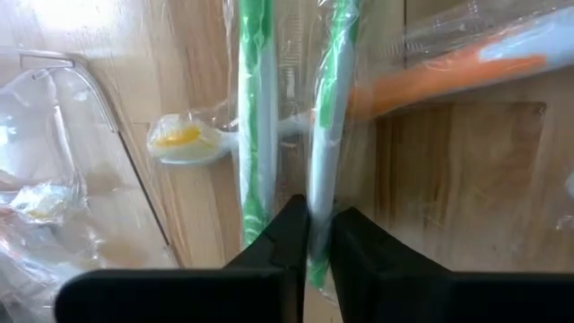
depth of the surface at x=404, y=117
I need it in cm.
Roughly 8.9 centimeters from the viewpoint.

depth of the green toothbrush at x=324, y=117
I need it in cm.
Roughly 8.4 centimeters from the viewpoint.

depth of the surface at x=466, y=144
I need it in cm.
Roughly 8.6 centimeters from the viewpoint.

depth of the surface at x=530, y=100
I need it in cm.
Roughly 7.7 centimeters from the viewpoint.

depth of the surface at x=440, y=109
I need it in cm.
Roughly 8.5 centimeters from the viewpoint.

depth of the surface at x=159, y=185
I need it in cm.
Roughly 13.7 centimeters from the viewpoint.

